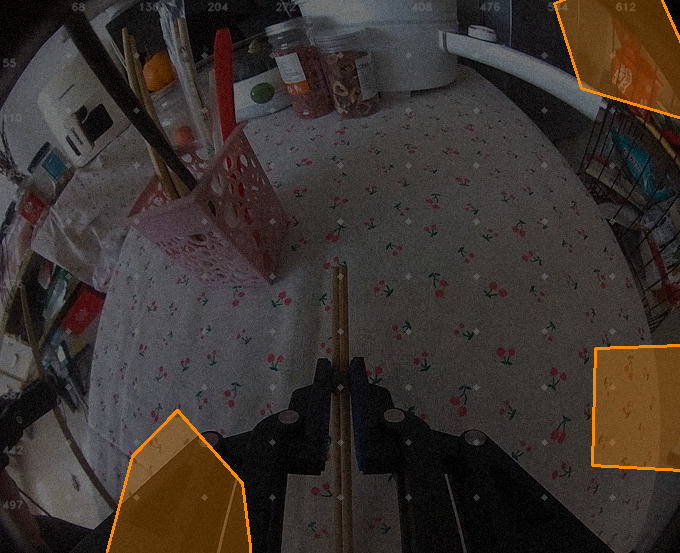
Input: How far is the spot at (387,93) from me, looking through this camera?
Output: 27 cm
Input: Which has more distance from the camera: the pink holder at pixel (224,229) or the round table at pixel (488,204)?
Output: the round table
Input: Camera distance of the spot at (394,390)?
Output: 15 cm
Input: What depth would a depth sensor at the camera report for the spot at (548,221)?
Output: 17 cm
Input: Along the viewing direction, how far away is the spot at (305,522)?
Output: 12 cm
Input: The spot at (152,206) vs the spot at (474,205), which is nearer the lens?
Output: the spot at (152,206)
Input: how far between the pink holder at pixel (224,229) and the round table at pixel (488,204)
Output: 20 cm
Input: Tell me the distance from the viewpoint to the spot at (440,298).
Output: 16 cm
